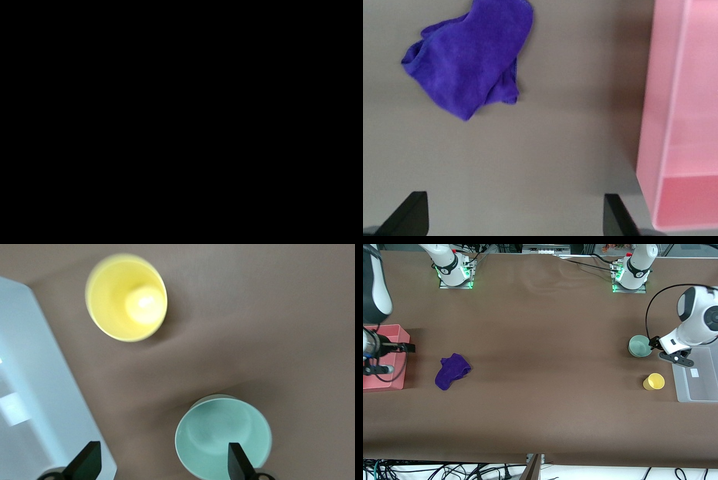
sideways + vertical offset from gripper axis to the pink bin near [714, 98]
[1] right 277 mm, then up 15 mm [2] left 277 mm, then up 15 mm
[1] right 277 mm, then up 15 mm
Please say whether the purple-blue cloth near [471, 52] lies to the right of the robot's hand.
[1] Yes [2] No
[2] No
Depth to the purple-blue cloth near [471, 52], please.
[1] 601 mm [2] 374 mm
[2] 374 mm
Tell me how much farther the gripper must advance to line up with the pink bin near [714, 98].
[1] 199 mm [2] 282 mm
[2] 282 mm
